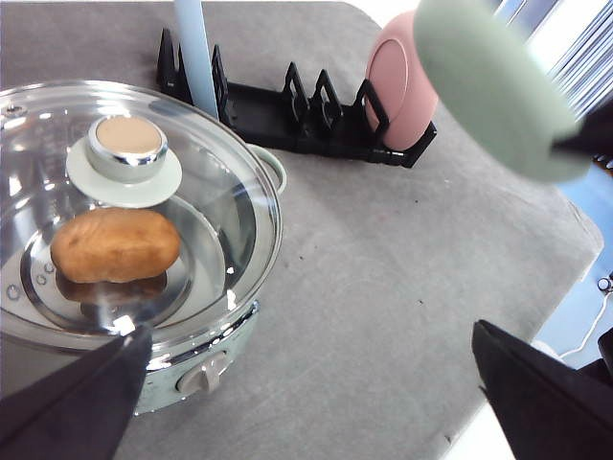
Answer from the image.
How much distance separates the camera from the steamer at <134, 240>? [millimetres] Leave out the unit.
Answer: 348
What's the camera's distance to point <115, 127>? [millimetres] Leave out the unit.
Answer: 279
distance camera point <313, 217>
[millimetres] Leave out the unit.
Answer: 582
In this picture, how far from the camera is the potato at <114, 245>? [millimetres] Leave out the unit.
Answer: 340
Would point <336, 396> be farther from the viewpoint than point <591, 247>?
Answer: nope
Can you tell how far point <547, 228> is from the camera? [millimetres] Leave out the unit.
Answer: 794
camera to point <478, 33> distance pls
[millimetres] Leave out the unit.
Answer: 302
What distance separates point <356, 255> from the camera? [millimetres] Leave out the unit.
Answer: 567
